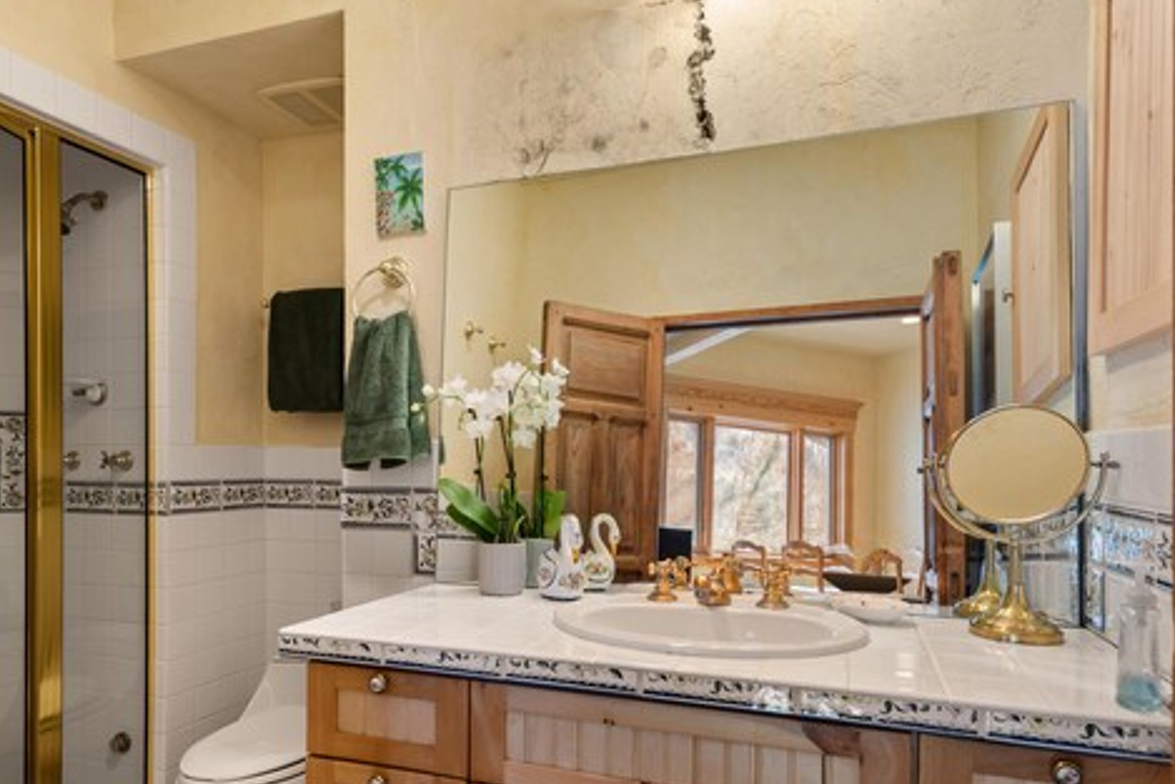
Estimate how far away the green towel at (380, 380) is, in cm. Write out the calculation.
Opposite edges: (378, 315), (388, 468)
Real size ≈ 38.2 cm
Size in pixels = √((388 - 378)² + (468 - 315)²) = 153 px
Focal length ≈ 750 px
Depth = focal length · real size / size in pixels = 750 · 38.2 / 153 = 187.3 cm
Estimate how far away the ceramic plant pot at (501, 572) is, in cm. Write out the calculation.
Opposite edges: (501, 542), (501, 596)
Real size ≈ 12.3 cm
Size in pixels = 596 - 542 = 54 px
Depth = focal length · real size / size in pixels = 750 · 12.3 / 54 = 170.8 cm
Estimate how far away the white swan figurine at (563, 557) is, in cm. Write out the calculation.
Opposite edges: (562, 514), (565, 601)
Real size ≈ 19.3 cm
Size in pixels = √((565 - 562)² + (601 - 514)²) = 87 px
Depth = focal length · real size / size in pixels = 750 · 19.3 / 87 = 166.4 cm
